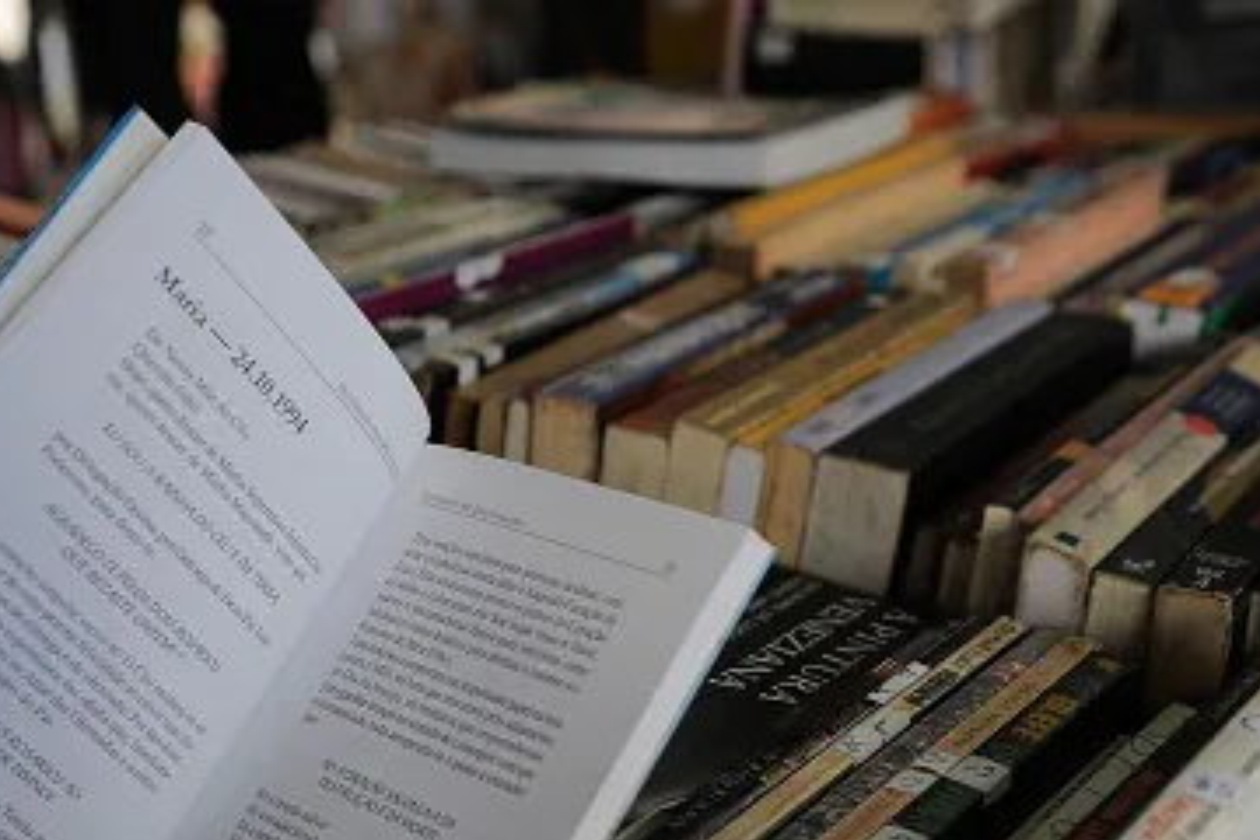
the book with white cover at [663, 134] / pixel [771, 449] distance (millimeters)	434
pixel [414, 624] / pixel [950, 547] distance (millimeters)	233
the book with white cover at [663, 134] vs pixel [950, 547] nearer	pixel [950, 547]
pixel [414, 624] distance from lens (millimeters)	766
